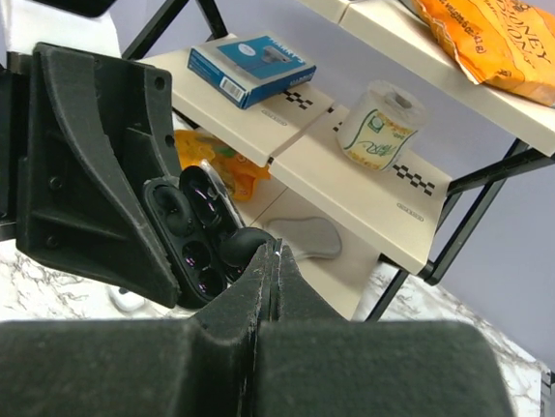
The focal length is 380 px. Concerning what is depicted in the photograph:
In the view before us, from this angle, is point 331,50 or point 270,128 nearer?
point 270,128

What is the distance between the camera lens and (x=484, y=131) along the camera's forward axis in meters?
0.614

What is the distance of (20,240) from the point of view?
0.607ft

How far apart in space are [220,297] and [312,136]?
0.484 metres

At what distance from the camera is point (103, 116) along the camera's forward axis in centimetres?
20.0

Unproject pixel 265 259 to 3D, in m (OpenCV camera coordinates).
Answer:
(-0.004, 0.017, 0.125)

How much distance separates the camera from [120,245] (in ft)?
0.584

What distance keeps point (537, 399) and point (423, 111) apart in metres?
0.577

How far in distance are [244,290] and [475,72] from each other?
0.309 meters

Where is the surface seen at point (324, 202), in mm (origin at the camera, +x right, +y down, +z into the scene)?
(59, -7, 476)

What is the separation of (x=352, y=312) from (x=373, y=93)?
344mm

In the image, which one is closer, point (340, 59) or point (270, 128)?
point (270, 128)

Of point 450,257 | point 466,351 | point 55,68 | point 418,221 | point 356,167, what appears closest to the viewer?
point 466,351

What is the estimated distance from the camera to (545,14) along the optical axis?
40.4 cm

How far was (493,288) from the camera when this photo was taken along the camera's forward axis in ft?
2.420

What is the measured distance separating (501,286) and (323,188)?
488 millimetres

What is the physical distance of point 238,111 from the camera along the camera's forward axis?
1.729ft

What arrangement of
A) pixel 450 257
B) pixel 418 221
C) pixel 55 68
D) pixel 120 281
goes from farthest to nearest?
pixel 418 221
pixel 450 257
pixel 120 281
pixel 55 68

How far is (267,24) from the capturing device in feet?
2.418

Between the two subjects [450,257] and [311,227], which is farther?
[311,227]

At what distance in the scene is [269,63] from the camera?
1.947 ft

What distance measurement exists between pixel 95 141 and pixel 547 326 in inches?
33.42

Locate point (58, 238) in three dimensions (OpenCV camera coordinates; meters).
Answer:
(-0.108, 0.015, 0.190)
